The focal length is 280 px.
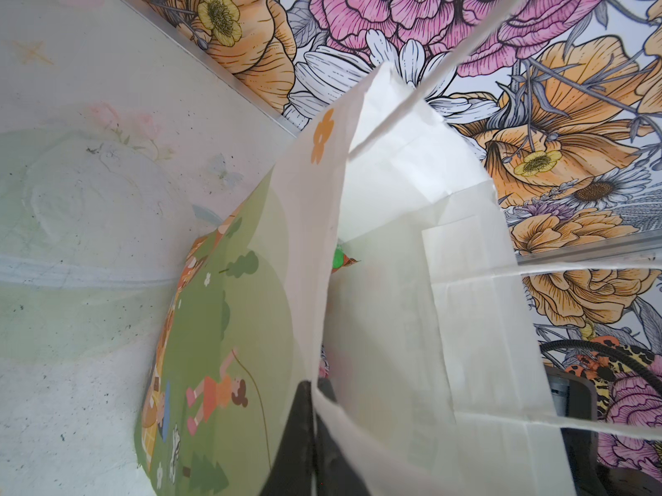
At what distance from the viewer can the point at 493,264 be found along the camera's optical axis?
0.631ft

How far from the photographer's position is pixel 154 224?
0.279 m

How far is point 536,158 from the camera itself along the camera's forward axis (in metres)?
0.490

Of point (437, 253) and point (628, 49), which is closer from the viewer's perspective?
point (437, 253)

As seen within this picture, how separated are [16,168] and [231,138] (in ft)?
0.697

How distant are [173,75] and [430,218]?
0.343m

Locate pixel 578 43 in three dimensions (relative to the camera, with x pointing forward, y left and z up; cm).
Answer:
(33.9, -29.1, 22.7)

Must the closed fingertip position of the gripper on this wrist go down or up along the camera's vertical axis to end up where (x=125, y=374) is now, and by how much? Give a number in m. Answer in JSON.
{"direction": "down", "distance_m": 0.056}

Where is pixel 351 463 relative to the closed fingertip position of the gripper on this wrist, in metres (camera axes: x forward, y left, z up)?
(-0.031, -0.011, 0.003)

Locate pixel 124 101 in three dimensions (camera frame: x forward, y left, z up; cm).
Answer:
(28.4, 22.3, 14.8)

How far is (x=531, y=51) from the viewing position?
350mm

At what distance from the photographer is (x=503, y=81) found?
38.4 centimetres

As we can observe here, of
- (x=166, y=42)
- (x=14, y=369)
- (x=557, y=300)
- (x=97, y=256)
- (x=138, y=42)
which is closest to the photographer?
(x=14, y=369)

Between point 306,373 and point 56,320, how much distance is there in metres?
0.248

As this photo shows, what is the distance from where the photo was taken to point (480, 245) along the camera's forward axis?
0.647 ft

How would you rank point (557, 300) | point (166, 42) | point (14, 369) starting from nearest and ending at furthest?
point (14, 369) < point (166, 42) < point (557, 300)

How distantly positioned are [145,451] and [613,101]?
649mm

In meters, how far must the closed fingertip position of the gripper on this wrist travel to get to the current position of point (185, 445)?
0.108

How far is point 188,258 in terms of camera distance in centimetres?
28.1

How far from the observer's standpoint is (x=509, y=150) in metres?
0.479

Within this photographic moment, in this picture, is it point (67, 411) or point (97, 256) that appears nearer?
point (67, 411)

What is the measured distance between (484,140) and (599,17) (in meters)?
0.172

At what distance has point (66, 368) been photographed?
0.697 ft

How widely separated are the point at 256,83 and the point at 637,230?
0.811 m

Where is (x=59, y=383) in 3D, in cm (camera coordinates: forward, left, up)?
(20.8, 21.2, -9.9)

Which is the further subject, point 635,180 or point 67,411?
point 635,180

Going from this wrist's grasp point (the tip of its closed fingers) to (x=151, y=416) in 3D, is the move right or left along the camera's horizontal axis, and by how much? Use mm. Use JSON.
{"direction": "left", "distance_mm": 132}
